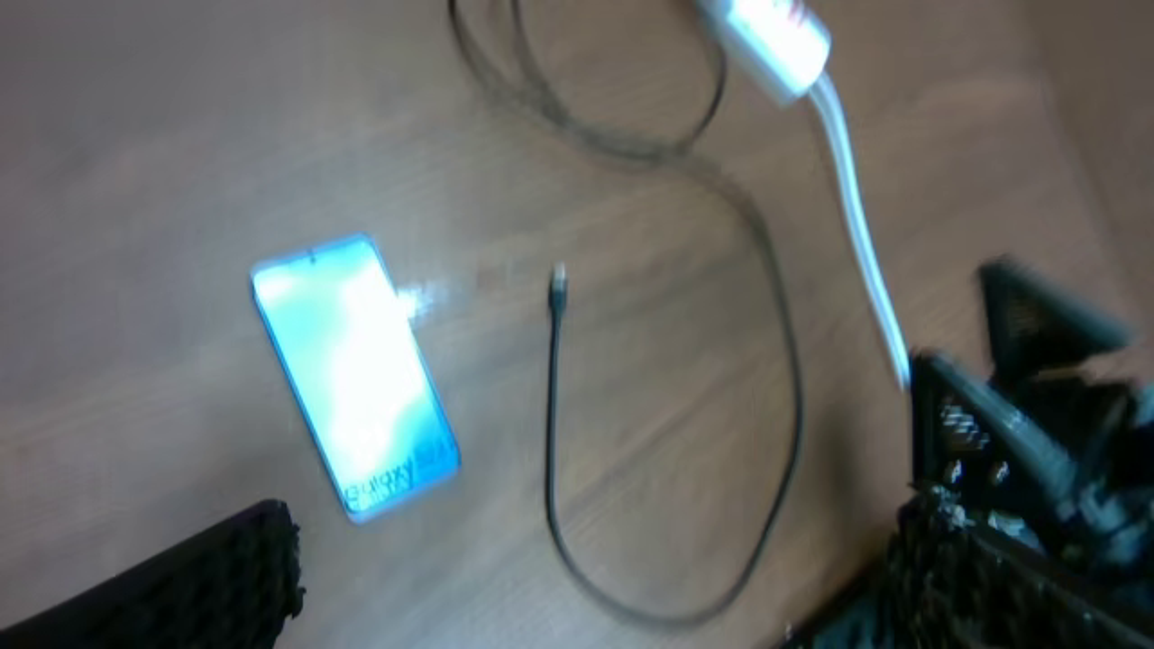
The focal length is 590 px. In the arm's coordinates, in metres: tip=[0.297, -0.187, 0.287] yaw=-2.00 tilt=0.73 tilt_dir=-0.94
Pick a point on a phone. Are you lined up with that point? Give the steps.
Phone: at (330, 307)
Spot straight below the gripper: (384, 448)
Error right in the image ~ -0.036 m
Error up in the image ~ 0.084 m
Image right, in the arm's axes = (cos(yaw), sin(yaw)) = (cos(-2.00), sin(-2.00)) = (-0.416, -0.909)
Image up, in the arm's axes = (-sin(yaw), cos(yaw)) = (0.909, -0.416)
Move = error right * image right + error up * image up = -0.036 * (-0.416, -0.909) + 0.084 * (0.909, -0.416) = (0.091, -0.002) m
New position = tip + move = (0.297, -0.187) + (0.091, -0.002) = (0.388, -0.189) m
Distance to move = sqrt(0.091**2 + (-0.002)**2) = 0.091 m
Lined up (within 0.02 m)? 0.091 >= 0.02, so no
